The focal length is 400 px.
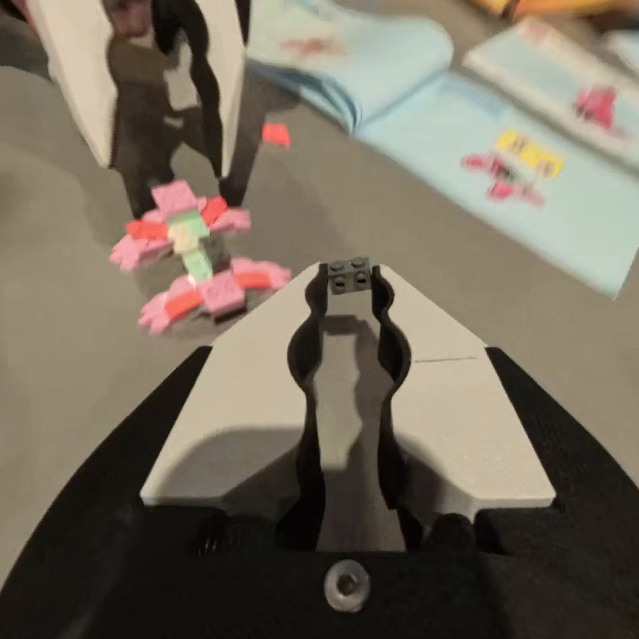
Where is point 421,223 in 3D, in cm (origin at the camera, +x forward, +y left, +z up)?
(23.6, -6.3, 5.9)

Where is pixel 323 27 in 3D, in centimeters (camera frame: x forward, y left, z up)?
(33.3, -0.6, 24.8)

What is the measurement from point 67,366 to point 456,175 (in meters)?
0.24

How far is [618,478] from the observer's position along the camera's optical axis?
64 mm

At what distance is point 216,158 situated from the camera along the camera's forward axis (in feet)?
0.64

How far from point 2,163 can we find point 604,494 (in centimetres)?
29.3

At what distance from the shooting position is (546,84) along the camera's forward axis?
1.092 ft

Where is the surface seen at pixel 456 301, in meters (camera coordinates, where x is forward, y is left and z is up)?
(0.210, -0.075, 0.010)

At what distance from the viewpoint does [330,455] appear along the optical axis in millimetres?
167

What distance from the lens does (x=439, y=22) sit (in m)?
0.37

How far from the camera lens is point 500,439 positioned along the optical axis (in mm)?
72

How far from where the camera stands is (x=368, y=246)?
0.22 m

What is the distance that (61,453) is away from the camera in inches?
6.34

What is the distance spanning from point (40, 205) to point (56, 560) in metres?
0.21

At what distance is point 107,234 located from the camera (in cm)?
21.2
